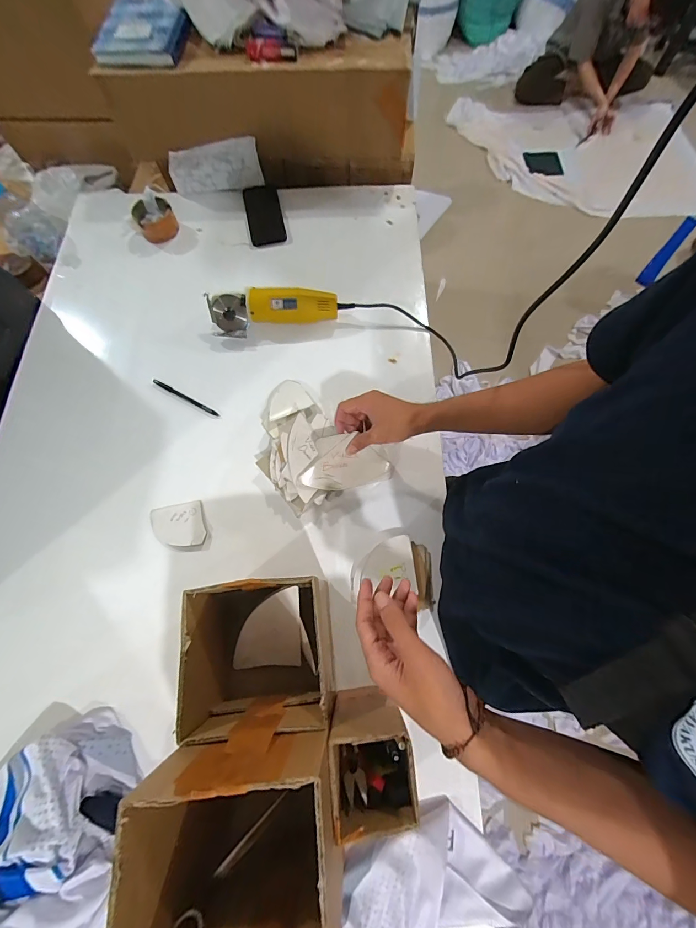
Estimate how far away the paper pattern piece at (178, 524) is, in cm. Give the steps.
Edges: (150, 525), (206, 525)
Physical size across the line of sight ≈ 9.1 cm
Size in pixels = 206 − 150 = 56 px
Focal length ≈ 360 px
Depth = focal length × physical size / size in pixels = 360 × 9.1 / 56 = 58.5 cm
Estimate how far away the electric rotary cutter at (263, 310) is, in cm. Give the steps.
Edges: (210, 318), (336, 297)
Physical size across the line of sight ≈ 24.5 cm
Size in pixels = √((336 − 210)² + (318 − 297)²) = 128 px
Depth = focal length × physical size / size in pixels = 360 × 24.5 / 128 = 68.9 cm
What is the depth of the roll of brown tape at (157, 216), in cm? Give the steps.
Edges: (143, 193), (172, 240)
Physical size across the line of sight ≈ 11.9 cm
Size in pixels = √((172 − 143)² + (240 − 193)²) = 55 px
Depth = focal length × physical size / size in pixels = 360 × 11.9 / 55 = 77.9 cm
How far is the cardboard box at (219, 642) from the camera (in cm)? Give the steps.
Edges: (226, 583), (226, 737)
Physical size across the line of sight ≈ 19.4 cm
Size in pixels = 737 − 583 = 154 px
Depth = focal length × physical size / size in pixels = 360 × 19.4 / 154 = 45.4 cm
